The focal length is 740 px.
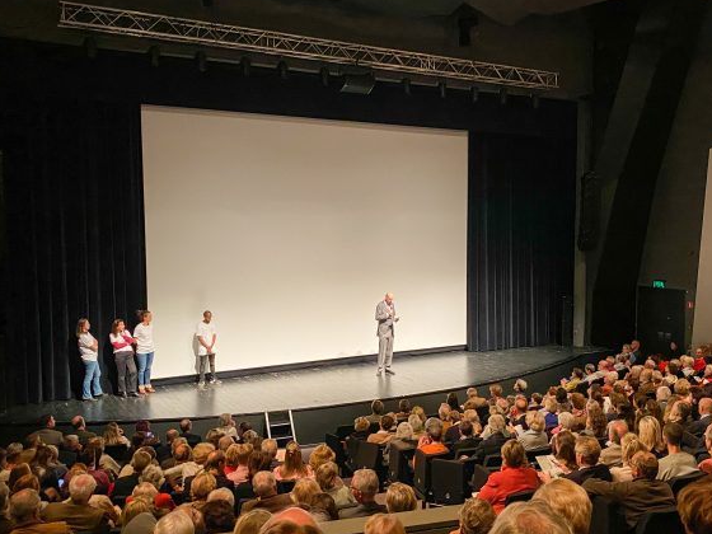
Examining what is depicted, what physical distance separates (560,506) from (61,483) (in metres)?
4.29

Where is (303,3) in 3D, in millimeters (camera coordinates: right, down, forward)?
(-788, -3989, 11437)

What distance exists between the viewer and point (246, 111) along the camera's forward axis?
11407mm

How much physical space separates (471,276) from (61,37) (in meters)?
7.95

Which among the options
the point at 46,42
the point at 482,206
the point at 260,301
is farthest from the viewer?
the point at 482,206

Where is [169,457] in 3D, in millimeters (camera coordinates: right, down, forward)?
(-1585, 1625, 6392)

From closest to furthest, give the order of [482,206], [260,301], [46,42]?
[46,42], [260,301], [482,206]

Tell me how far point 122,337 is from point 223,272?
1.86m

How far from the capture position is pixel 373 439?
713cm

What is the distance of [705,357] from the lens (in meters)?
10.2

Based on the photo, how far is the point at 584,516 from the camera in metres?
2.59

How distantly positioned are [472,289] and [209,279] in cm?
514

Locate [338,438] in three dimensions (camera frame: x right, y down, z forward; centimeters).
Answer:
(-19, 189, 817)

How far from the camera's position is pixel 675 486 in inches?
156

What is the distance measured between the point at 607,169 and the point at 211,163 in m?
7.54

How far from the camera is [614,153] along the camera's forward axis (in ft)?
45.9

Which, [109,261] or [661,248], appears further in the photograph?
[661,248]

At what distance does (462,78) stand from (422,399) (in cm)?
545

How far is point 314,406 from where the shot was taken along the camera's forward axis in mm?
9765

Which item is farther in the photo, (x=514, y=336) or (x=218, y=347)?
(x=514, y=336)

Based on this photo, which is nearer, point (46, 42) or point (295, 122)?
point (46, 42)

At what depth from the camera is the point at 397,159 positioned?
1324cm

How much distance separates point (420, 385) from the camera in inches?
438
